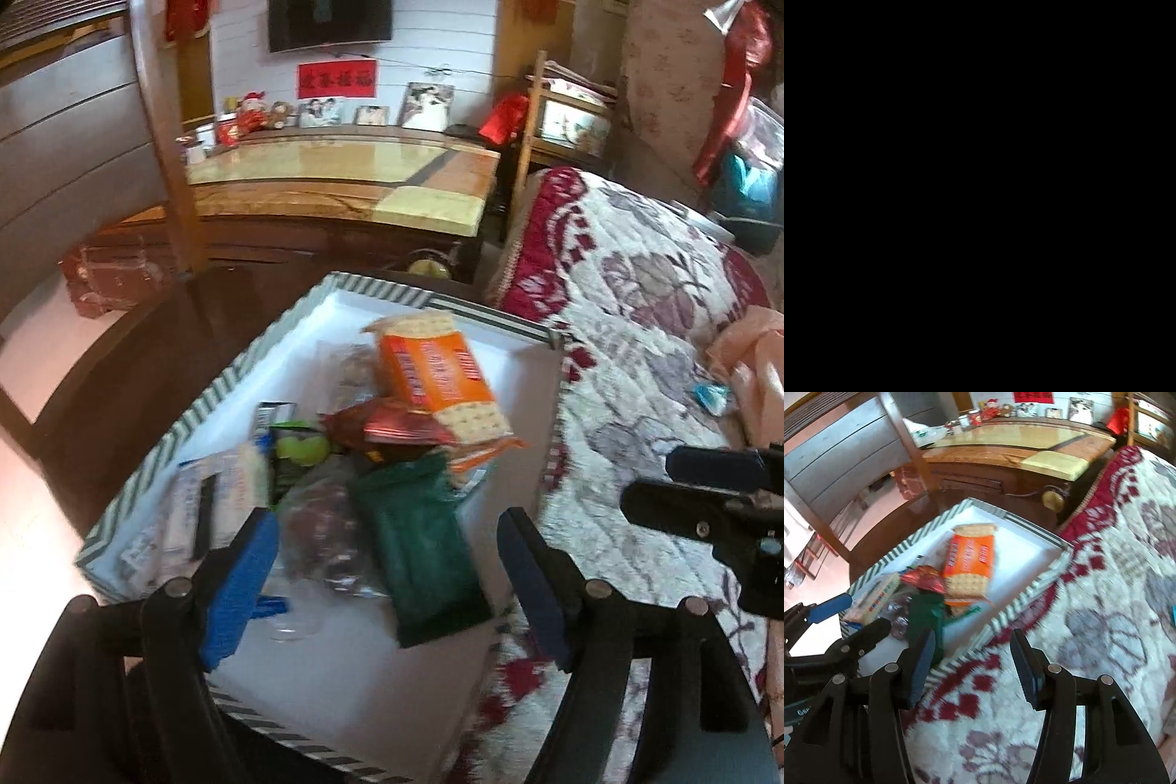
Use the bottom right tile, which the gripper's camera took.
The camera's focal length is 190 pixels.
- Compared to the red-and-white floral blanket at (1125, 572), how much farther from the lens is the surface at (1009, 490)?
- Relative to the camera, the surface at (1009, 490) is deeper than the red-and-white floral blanket at (1125, 572) by 15.5 in.
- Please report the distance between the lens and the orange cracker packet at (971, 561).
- The orange cracker packet at (971, 561) sits 8.7 in from the camera.
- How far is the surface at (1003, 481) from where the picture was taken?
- The depth of the surface at (1003, 481) is 23.6 in.
